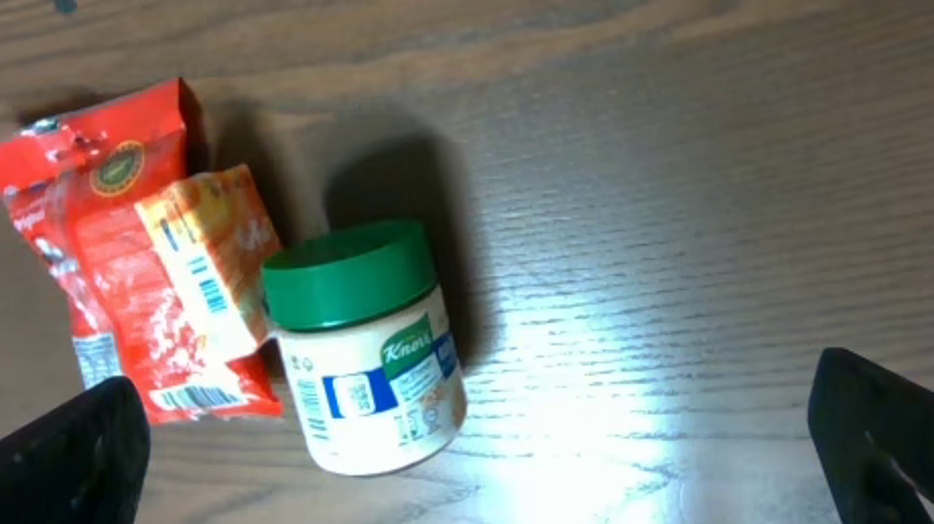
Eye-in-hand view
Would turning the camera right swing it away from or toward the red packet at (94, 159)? away from
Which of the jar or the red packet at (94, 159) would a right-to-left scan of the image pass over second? the red packet
